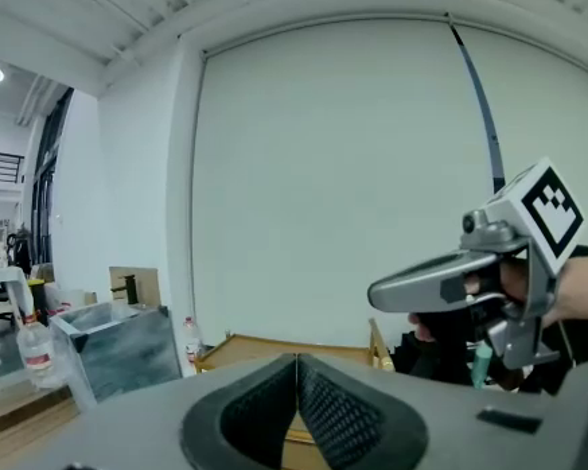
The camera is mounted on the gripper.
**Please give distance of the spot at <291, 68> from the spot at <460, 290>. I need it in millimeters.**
1452

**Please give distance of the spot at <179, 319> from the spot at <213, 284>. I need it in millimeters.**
295

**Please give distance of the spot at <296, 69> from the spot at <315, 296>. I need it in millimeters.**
1343

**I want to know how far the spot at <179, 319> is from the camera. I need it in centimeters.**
104.2

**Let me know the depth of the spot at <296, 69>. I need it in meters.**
1.071

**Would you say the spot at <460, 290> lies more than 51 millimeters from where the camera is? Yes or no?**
yes

